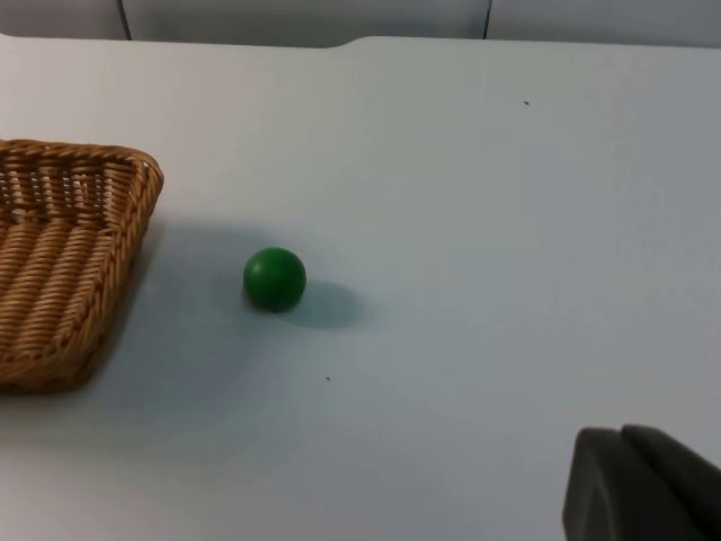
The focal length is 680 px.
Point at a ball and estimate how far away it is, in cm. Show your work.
Location: (276, 278)
Opposite edges: (275, 247), (275, 313)
Size in the image = 313 - 247 = 66 px
Actual size ~ 4.7 cm
Distance from the camera = focal length * actual size / size in the image = 680 * 4.7 / 66 = 48.4 cm
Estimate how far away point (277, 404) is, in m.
0.434
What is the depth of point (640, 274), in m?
0.514
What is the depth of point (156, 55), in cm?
72.2
